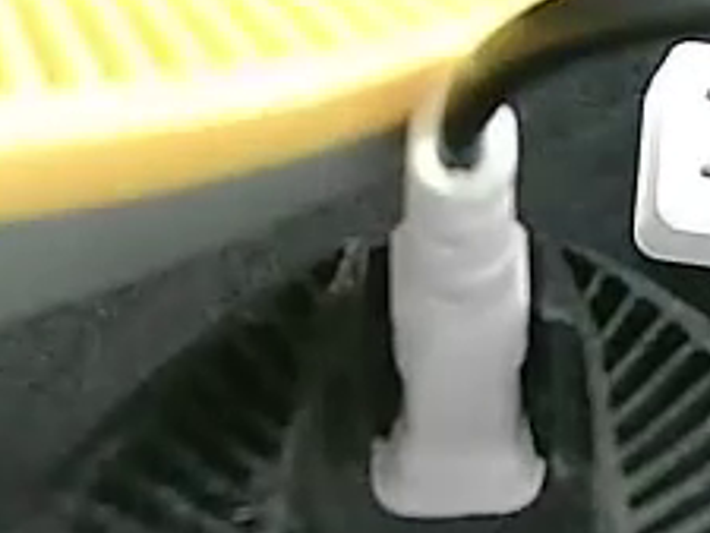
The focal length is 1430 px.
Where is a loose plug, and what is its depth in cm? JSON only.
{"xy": [459, 408], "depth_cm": 12.4}
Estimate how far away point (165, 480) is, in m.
0.10
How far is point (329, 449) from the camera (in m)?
0.11
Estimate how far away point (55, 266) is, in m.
0.08
